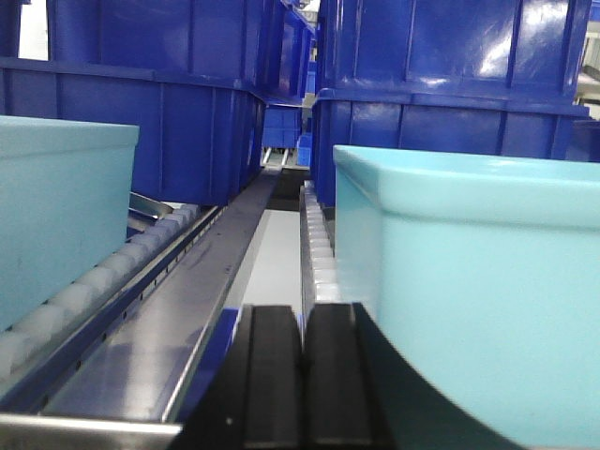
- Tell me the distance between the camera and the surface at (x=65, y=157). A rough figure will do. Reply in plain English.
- That's 32 cm.
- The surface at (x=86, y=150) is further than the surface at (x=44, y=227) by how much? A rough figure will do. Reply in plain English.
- 5 cm farther.
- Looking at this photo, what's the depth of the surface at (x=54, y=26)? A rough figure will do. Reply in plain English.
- It's about 65 cm away.
